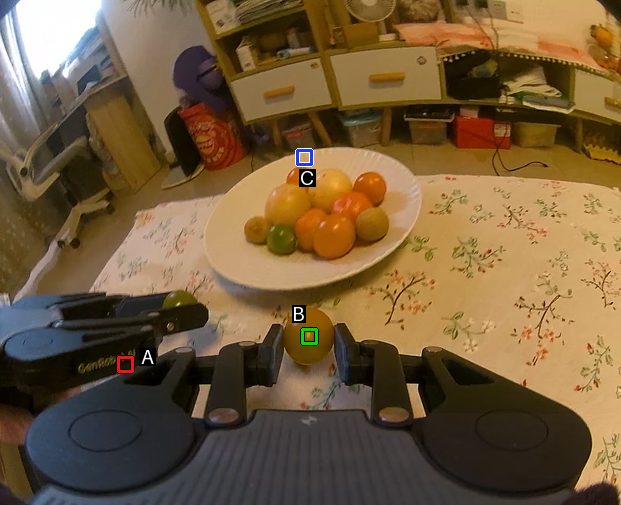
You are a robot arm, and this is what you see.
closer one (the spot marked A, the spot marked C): the spot marked A
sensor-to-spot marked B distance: 0.133 m
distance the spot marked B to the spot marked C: 0.257 m
